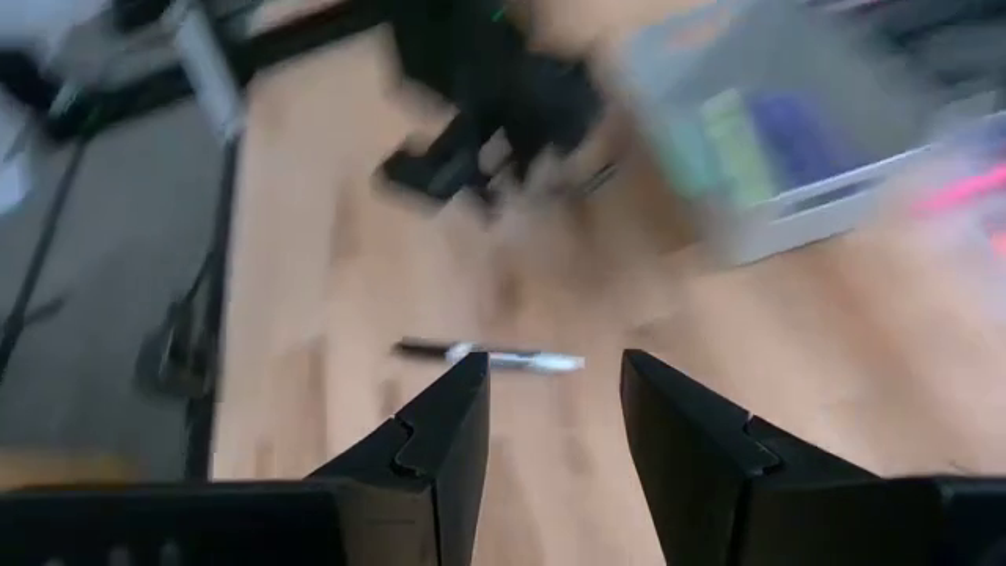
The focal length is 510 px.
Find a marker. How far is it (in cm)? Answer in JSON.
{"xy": [543, 362], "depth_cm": 36.4}
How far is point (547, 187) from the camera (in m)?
0.446
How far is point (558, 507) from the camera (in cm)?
31.2
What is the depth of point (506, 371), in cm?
36.6
